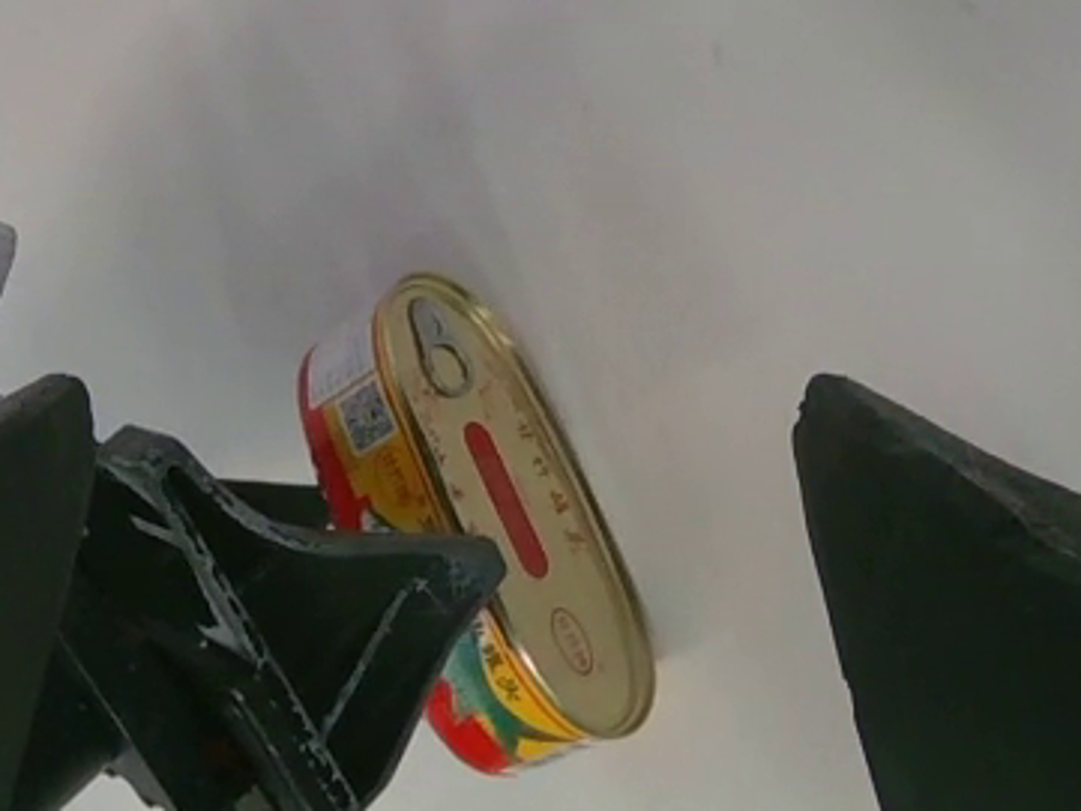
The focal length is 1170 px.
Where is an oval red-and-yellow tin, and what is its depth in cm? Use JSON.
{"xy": [435, 435], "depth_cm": 32.5}
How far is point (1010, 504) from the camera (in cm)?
9.8
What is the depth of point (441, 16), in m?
0.414
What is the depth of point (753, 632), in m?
0.338
